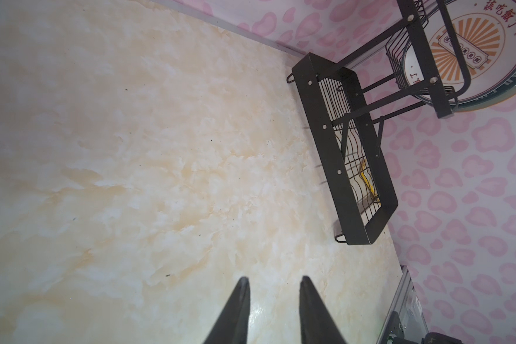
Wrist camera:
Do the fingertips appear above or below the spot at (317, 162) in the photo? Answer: The fingertips appear below the spot at (317, 162) in the photo.
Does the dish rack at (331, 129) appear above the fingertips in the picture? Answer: Yes.
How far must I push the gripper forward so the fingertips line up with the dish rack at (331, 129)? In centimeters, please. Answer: 34.2 cm in the pointing direction.
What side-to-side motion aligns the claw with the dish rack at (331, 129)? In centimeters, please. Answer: Just about 12.4 cm to the right.
